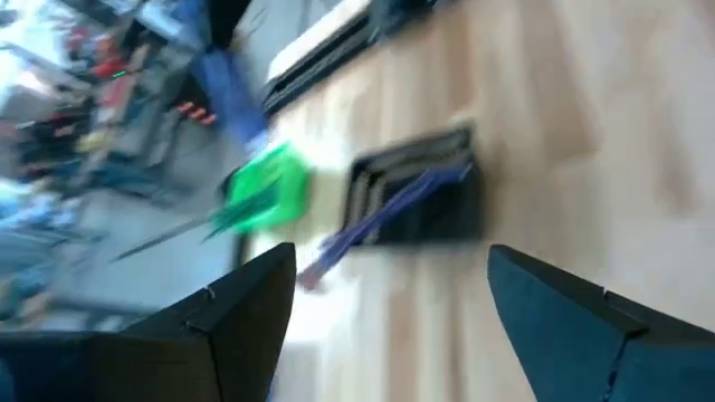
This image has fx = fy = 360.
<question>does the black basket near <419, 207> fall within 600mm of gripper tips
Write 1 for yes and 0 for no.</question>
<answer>1</answer>
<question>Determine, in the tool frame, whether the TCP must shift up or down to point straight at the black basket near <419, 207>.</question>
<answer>down</answer>
